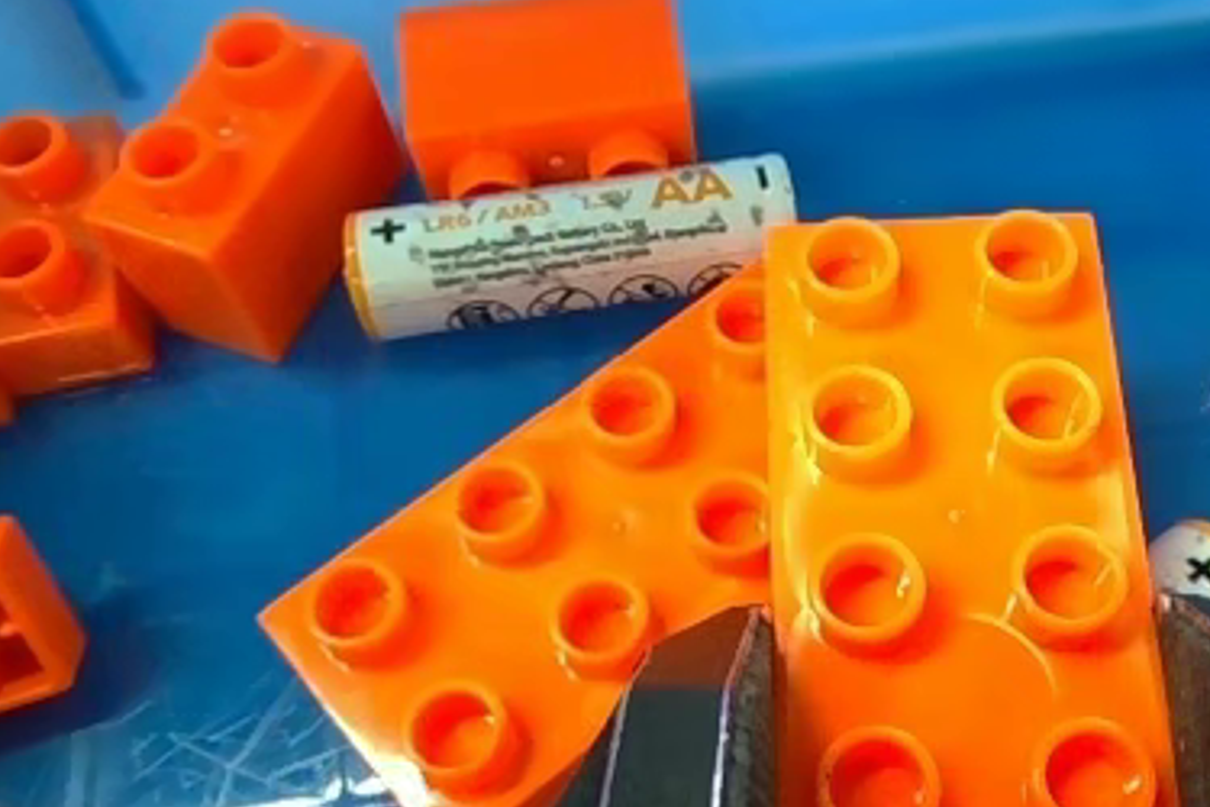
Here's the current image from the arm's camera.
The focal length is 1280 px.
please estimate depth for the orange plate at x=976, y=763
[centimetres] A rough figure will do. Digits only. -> 9
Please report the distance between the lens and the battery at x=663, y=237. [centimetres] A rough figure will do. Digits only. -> 14
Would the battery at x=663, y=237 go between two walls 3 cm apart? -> Yes
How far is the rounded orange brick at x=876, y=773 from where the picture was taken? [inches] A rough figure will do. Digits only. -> 4
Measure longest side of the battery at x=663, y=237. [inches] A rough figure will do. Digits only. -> 2
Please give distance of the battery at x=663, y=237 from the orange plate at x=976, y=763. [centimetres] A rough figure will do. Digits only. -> 7
